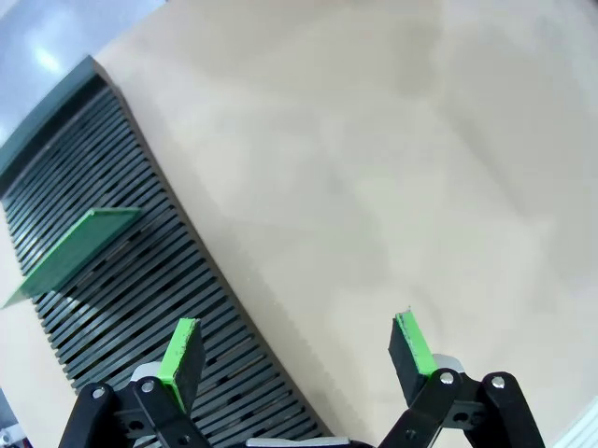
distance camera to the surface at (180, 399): 9.5 centimeters
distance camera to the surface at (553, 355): 22.1 centimeters
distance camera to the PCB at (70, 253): 20.5 centimeters
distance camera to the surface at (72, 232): 17.7 centimeters
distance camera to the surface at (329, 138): 26.0 centimeters
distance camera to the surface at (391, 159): 25.4 centimeters
